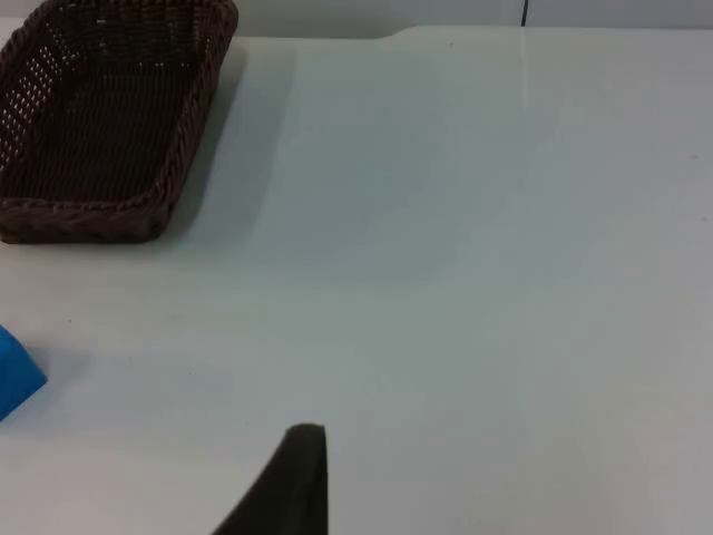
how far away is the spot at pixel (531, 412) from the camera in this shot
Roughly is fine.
From the viewpoint of this photo, the spot at pixel (531, 412) is 42 centimetres away.
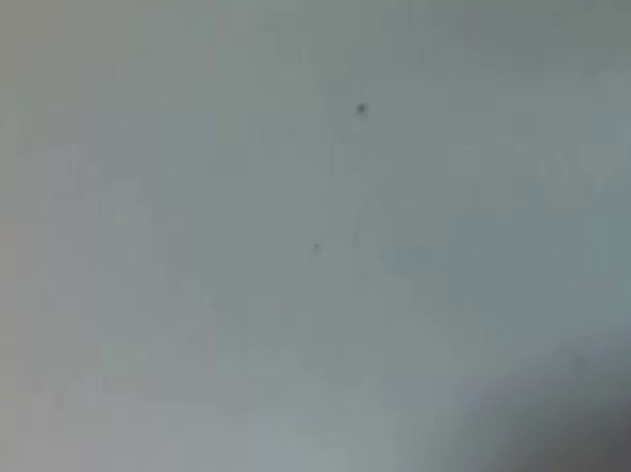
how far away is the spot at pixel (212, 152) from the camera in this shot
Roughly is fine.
From the viewpoint of this photo, the spot at pixel (212, 152) is 13 centimetres away.
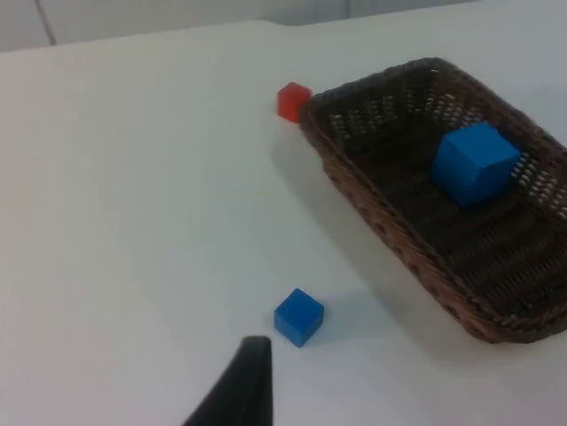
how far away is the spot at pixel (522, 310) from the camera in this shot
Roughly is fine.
From the viewpoint of this photo, the spot at pixel (522, 310) is 44 centimetres away.
